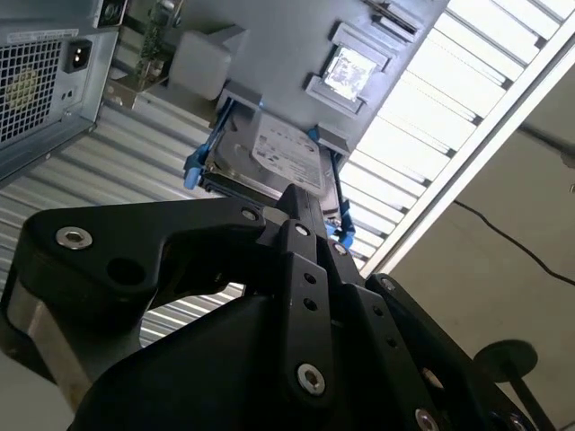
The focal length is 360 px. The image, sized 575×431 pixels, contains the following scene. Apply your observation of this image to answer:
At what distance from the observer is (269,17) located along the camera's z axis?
0.299m

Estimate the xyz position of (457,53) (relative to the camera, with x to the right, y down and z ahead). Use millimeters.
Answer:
(155, -147, 320)

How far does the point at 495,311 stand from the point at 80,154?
1.787 meters

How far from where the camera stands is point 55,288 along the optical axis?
6.5 centimetres

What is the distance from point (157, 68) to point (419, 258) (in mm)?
1380

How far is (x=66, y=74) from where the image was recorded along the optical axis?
283 millimetres

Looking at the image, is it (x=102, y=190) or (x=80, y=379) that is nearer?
(x=80, y=379)

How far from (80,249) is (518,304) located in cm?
192.3

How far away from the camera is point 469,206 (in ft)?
4.336

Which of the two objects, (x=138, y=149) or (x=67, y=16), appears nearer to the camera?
(x=67, y=16)

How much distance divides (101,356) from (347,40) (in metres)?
0.306

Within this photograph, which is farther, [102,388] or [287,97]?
[287,97]

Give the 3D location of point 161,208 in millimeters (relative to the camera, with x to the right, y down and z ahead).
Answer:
(-33, -2, 92)

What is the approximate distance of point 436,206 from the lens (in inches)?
15.74

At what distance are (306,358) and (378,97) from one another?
31.0 centimetres

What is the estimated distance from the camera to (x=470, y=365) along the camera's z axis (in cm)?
9.0

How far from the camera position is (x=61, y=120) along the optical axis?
0.310 meters

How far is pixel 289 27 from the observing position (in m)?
0.302

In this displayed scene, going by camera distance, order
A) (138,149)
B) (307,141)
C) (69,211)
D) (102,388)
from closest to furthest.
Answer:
(102,388), (69,211), (307,141), (138,149)

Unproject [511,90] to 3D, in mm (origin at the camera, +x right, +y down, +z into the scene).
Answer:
(214, -119, 335)

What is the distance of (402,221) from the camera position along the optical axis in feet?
1.358

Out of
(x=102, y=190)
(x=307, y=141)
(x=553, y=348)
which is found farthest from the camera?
(x=553, y=348)

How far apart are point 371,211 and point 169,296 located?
34.0cm
